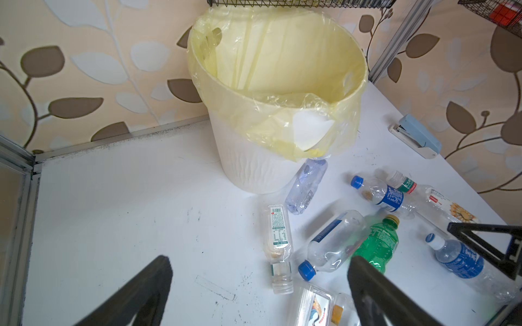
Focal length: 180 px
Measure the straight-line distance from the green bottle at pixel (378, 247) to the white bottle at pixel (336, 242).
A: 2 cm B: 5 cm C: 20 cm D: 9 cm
D: 9 cm
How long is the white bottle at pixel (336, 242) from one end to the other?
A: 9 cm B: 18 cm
B: 18 cm
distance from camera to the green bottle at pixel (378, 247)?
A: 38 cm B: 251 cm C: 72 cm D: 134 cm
A: 38 cm
